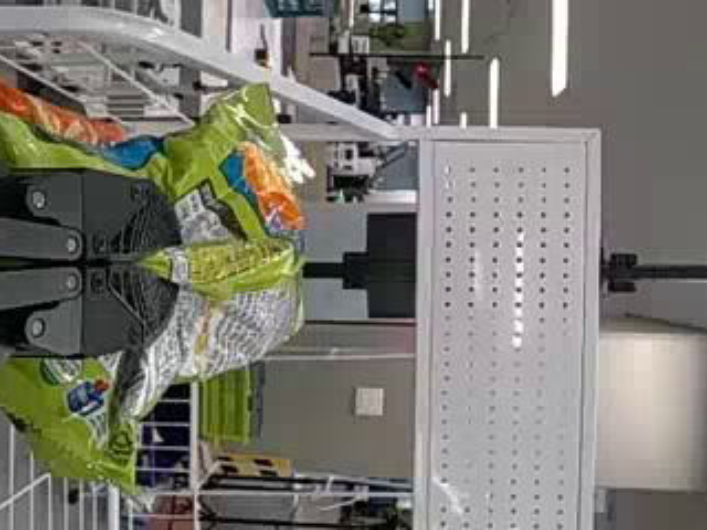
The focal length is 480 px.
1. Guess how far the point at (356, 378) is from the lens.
222.4 cm
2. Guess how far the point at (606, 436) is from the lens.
214.6 cm
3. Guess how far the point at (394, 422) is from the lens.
220.5 cm
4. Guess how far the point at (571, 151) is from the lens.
49.9 cm
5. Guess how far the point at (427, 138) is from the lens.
50.3 cm
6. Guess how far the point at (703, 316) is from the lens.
224.5 cm
